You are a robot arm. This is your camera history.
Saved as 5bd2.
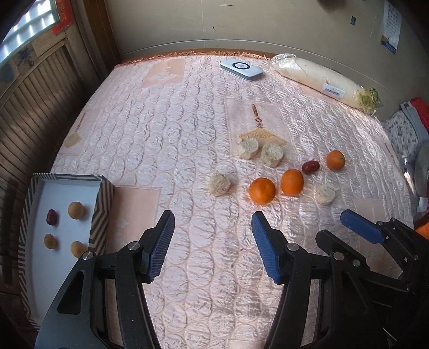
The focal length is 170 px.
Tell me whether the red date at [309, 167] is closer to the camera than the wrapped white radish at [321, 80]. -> Yep
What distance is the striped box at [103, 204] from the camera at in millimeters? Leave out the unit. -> 177
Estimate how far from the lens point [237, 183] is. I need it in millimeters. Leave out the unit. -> 214
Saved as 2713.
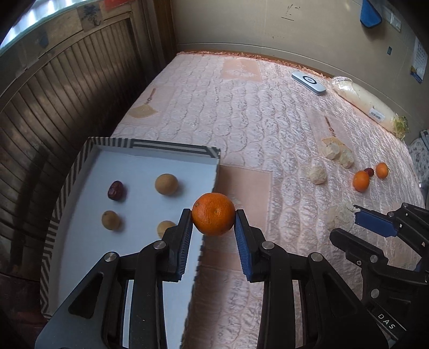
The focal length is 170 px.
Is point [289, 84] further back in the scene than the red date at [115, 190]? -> Yep
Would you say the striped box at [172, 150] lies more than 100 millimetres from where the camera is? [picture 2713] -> Yep
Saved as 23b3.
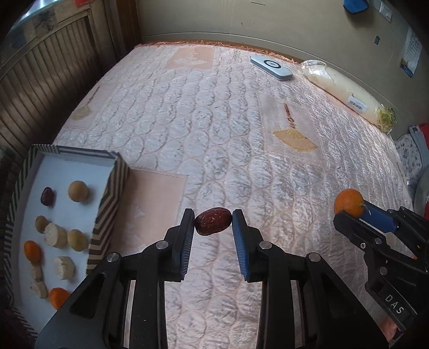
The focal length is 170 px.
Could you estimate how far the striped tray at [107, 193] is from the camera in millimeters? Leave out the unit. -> 138
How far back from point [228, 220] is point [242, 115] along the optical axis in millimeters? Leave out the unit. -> 114
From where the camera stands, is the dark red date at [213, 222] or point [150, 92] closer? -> dark red date at [213, 222]
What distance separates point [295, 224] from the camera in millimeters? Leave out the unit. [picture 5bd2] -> 185
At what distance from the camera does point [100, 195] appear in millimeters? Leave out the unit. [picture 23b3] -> 166
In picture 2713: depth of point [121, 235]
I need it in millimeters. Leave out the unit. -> 179
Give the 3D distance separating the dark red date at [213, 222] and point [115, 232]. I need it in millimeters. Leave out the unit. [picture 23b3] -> 115
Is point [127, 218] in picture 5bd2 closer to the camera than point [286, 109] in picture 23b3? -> Yep
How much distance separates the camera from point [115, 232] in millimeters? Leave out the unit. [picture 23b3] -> 151
